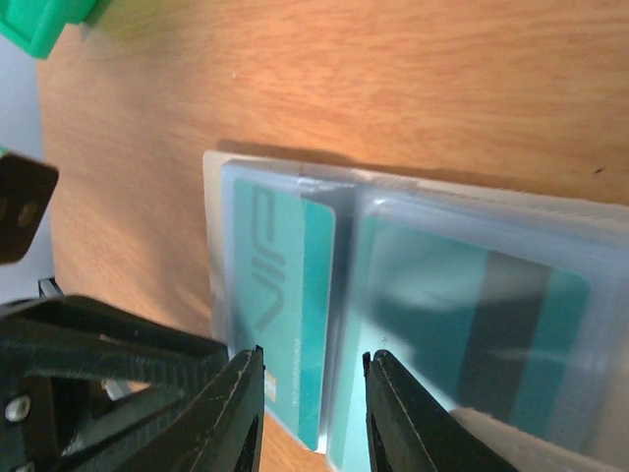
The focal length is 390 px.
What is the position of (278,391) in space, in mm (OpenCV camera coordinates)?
(-12, 58, 142)

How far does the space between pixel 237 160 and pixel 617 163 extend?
0.12 m

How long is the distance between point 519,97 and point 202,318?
0.567 ft

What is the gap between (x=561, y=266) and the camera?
0.08 metres

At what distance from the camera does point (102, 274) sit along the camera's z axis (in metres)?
0.32

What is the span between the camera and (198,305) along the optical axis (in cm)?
20.3

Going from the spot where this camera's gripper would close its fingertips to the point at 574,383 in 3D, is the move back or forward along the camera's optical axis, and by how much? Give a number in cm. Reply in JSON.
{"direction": "back", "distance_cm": 1.7}

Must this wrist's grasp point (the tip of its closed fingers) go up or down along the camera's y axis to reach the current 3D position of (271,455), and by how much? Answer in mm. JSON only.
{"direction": "down", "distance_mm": 66}

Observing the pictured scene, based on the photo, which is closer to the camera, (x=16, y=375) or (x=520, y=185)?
(x=520, y=185)

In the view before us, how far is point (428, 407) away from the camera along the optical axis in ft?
0.21

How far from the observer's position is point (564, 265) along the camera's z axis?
3.01 inches

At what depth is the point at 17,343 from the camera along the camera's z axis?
0.380 feet

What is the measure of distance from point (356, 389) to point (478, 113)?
87 millimetres

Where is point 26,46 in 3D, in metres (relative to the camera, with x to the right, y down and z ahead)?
(-0.187, -0.122, 0.250)

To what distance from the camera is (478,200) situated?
0.09 meters

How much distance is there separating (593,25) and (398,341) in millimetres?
83

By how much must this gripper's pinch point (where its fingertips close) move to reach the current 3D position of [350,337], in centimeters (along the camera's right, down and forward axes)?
(1.2, -0.1, 2.7)

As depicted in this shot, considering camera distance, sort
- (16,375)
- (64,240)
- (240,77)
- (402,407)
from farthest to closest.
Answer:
(64,240)
(240,77)
(16,375)
(402,407)

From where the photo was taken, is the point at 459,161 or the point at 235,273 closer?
the point at 459,161

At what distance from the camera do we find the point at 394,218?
10.4cm

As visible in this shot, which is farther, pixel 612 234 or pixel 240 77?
pixel 240 77

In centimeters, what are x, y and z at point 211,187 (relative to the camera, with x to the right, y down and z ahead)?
(-4.5, -2.1, 17.5)

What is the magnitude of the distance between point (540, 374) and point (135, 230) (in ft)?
0.78

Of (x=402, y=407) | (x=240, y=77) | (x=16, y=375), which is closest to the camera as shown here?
(x=402, y=407)

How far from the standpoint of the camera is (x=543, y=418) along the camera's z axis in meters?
0.08

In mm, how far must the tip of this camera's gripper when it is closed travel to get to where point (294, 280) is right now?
36

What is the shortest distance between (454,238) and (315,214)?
4.0 centimetres
